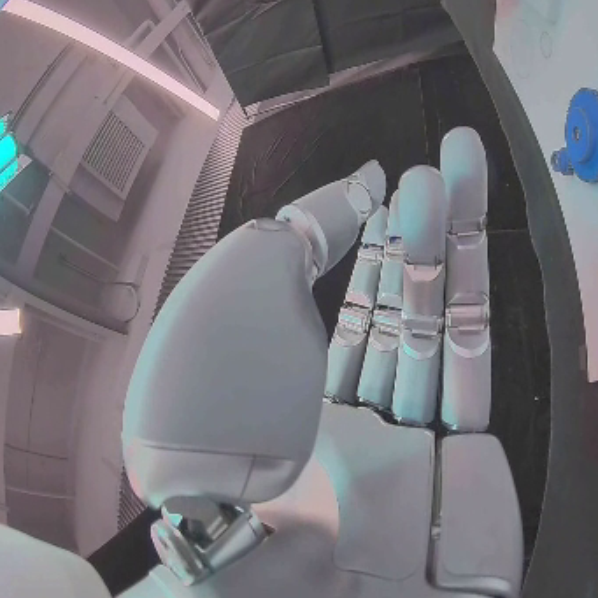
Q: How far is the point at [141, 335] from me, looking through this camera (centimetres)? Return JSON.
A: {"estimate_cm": 137.0}
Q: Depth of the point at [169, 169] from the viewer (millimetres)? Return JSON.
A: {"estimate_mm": 1777}
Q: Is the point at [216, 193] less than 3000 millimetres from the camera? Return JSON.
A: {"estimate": true}
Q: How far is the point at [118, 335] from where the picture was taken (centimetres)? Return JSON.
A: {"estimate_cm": 141.8}
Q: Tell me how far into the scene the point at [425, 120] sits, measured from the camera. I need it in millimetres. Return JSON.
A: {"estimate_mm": 804}
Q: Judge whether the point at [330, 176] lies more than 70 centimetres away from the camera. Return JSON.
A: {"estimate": true}
